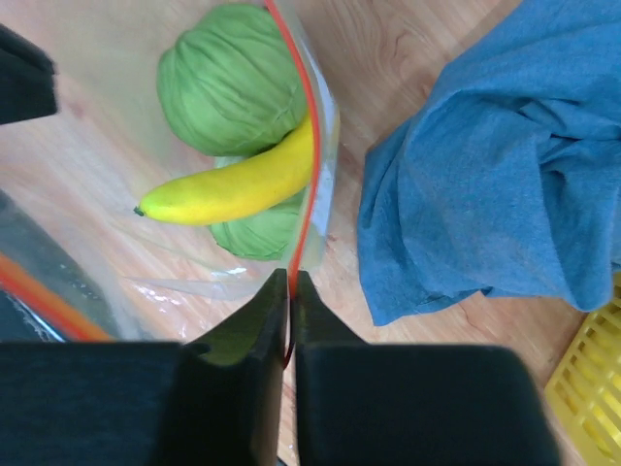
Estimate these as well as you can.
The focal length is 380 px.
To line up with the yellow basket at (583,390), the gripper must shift right.
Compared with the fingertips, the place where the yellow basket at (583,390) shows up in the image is lower.
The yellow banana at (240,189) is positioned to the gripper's left.
